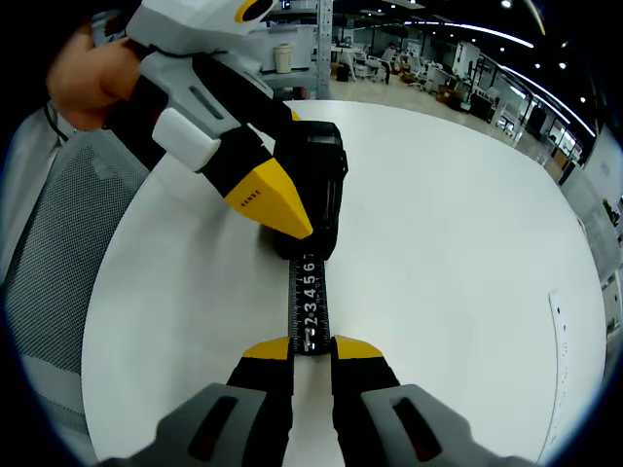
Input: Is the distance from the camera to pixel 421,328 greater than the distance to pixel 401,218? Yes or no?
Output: no
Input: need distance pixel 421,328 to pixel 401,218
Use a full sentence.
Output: Going straight from pixel 421,328 to pixel 401,218 covers 10.4 cm.
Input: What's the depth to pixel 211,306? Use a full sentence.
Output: From where the picture was taken, pixel 211,306 is about 13.7 cm away.
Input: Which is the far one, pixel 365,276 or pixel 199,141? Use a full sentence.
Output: From the camera's viewpoint, the farther of pixel 365,276 and pixel 199,141 is pixel 365,276.
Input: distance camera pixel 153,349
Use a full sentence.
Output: Pixel 153,349 sits 11.1 cm from the camera.
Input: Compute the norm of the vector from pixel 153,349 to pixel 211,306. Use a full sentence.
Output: The actual distance between pixel 153,349 and pixel 211,306 is close to 7.1 cm.
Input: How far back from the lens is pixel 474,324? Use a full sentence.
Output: The z-distance from the camera to pixel 474,324 is 12.7 cm.
